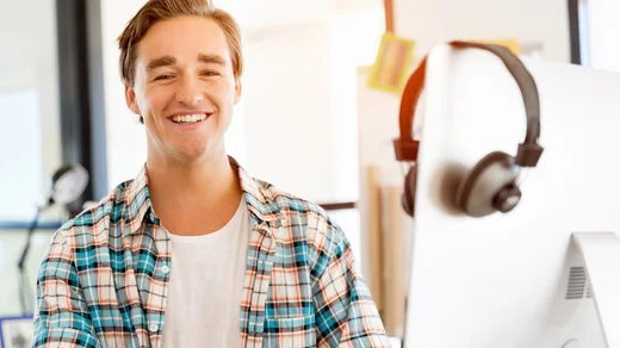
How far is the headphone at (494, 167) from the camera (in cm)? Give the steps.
Opposite edges: (471, 41), (471, 216)
Physical span across the view ≈ 16.0 cm
Span in pixels = 216 - 41 = 175 px
Focal length ≈ 870 px
Distance = focal length * physical span / span in pixels = 870 * 16.0 / 175 = 79.5 cm
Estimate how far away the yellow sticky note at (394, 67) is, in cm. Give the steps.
Opposite edges: (401, 36), (382, 91)
Physical span across the view ≈ 20.0 cm
Span in pixels = sqrt((401 - 382)^2 + (91 - 36)^2) = 58 px
Distance = focal length * physical span / span in pixels = 870 * 20.0 / 58 = 300.0 cm
